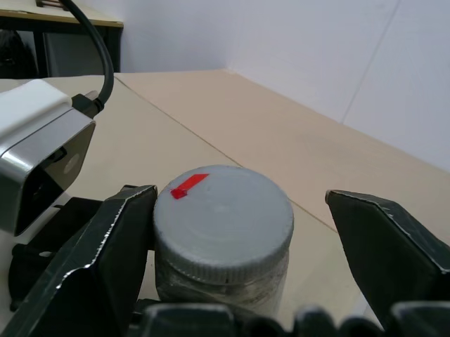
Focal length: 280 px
The grey lid width?
Answer:
4.2 centimetres.
